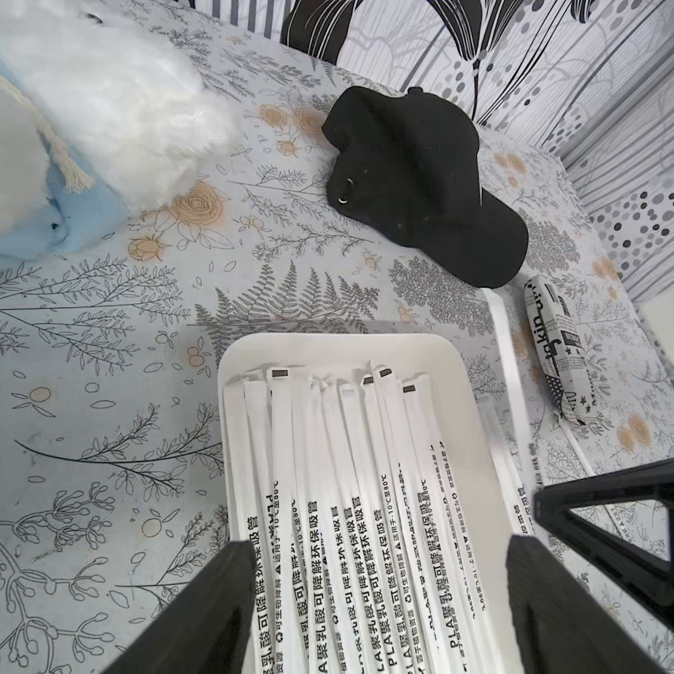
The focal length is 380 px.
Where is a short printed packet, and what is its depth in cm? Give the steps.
Position in the image: (559, 351)
Opposite edges: (534, 275), (584, 423)
Apparent span = √((584 − 534)² + (423 − 275)²) = 156 px
True span ≈ 15.6 cm
Depth = focal length × true span ÷ apparent span = 380 × 15.6 ÷ 156 = 38.0 cm
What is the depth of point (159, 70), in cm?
19.8
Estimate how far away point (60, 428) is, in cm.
20.1
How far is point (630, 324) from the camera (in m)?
0.56
